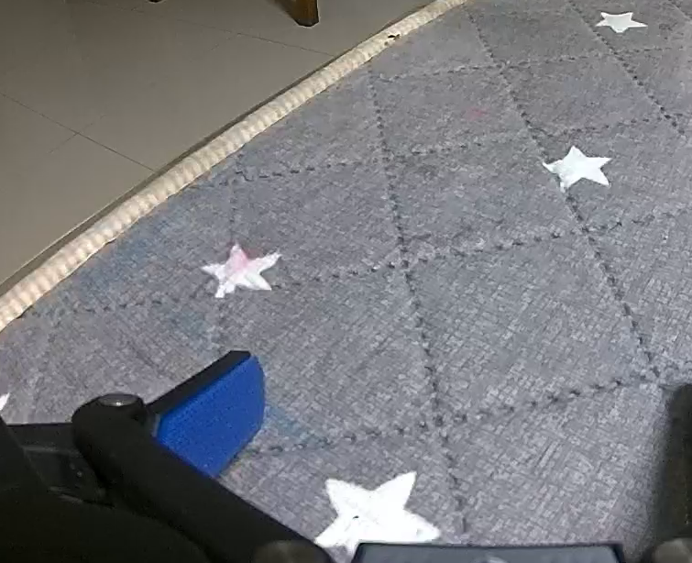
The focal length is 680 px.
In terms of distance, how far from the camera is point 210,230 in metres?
0.212

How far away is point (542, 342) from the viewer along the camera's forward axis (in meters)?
0.162

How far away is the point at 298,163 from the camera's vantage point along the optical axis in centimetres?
23.1

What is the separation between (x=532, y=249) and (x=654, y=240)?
0.036m

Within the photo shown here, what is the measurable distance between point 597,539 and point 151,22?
2.203 meters

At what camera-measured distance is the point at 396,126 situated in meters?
0.239

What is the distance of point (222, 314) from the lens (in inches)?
7.29

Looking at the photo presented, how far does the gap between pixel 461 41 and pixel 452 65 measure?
22 mm

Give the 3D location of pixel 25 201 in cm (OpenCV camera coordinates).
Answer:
(-72.8, -15.4, 140.3)

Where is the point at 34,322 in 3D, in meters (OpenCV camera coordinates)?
(-0.095, 0.014, 0.192)

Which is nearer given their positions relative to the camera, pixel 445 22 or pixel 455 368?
pixel 455 368

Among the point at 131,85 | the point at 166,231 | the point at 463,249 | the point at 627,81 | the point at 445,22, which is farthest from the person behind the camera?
the point at 131,85

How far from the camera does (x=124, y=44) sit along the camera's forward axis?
6.376ft

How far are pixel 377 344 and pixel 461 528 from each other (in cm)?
5.4

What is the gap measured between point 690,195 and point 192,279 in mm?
154

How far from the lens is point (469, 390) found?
15.6 cm

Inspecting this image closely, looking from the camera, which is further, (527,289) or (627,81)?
(627,81)

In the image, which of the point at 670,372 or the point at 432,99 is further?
the point at 432,99

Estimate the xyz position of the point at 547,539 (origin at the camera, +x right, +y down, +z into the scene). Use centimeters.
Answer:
(3.8, 5.3, 12.6)

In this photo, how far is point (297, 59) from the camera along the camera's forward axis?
1.695 metres

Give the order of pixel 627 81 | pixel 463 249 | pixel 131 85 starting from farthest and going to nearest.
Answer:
1. pixel 131 85
2. pixel 627 81
3. pixel 463 249

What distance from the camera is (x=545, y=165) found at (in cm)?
21.2

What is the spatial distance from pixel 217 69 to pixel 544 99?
5.273 ft
